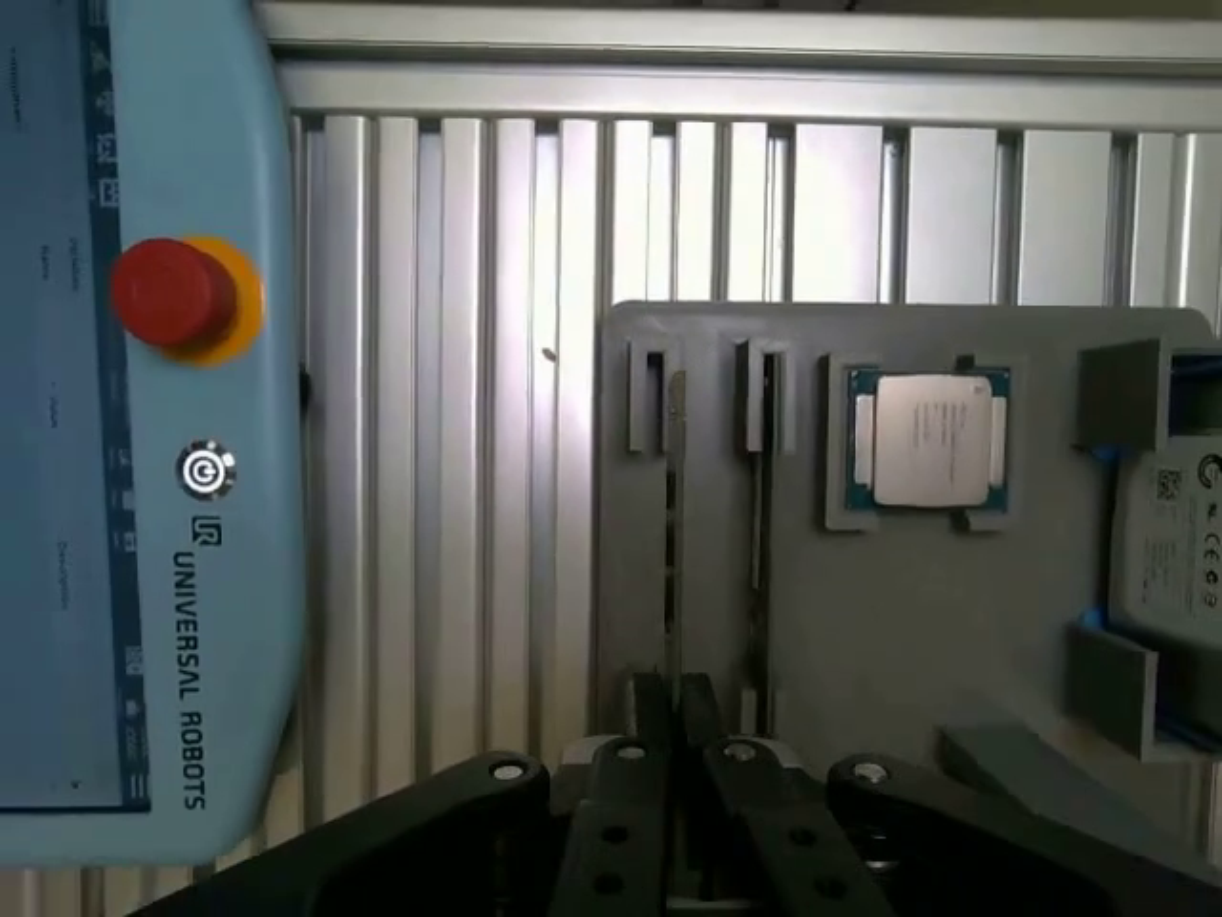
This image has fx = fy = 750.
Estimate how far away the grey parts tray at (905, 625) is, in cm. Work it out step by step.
Physical span ≈ 17.3 cm
Opposite edges: (600, 543), (1100, 565)
Span in pixels = √((1100 − 600)² + (565 − 543)²) = 500 px
Distance = focal length × physical span / span in pixels = 750 × 17.3 / 500 = 25.9 cm
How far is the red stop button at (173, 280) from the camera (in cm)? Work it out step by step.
Physical span ≈ 2.8 cm
Opposite edges: (173, 239), (173, 346)
Span in pixels = 346 − 239 = 107 px
Distance = focal length × physical span / span in pixels = 750 × 2.8 / 107 = 19.6 cm
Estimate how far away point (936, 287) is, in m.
0.258
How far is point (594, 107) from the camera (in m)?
0.254
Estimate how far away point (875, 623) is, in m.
0.257
